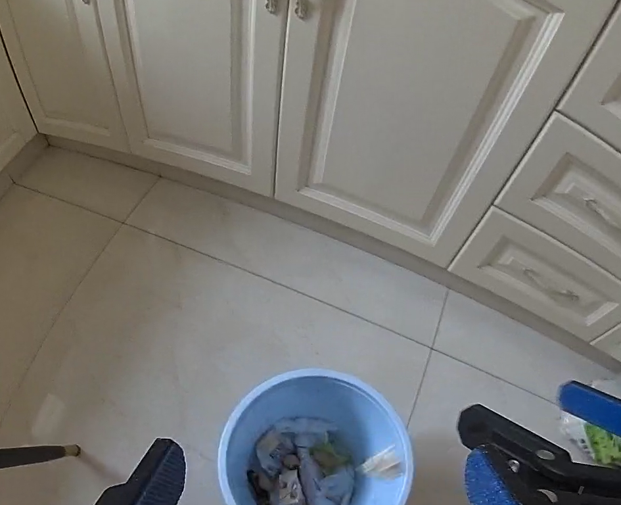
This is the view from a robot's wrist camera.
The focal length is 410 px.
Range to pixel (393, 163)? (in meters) The camera is 0.74 meters from pixel (393, 163).
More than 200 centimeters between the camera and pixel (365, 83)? no
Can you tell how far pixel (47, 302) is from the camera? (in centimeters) About 84 centimeters.
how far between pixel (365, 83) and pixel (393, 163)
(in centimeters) Close to 17 centimeters.
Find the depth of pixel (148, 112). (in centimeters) 86 centimeters.
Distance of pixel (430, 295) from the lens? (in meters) Maybe 0.95 meters.
